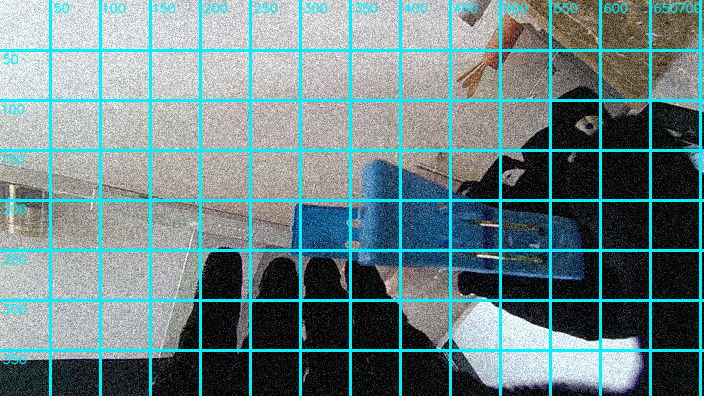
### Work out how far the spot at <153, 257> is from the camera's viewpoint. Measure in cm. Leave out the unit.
67.2

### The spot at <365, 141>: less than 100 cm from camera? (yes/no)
Yes.

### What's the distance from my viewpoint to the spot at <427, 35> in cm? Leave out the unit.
61.2

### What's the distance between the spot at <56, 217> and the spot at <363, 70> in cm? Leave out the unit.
67.4

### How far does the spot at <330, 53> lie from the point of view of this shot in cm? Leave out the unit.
57.9

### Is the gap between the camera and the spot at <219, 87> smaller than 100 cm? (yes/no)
Yes.

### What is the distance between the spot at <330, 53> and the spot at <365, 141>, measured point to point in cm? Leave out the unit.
19.7

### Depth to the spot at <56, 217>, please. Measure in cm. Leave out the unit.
58.1

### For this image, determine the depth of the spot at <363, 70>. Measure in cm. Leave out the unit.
61.1

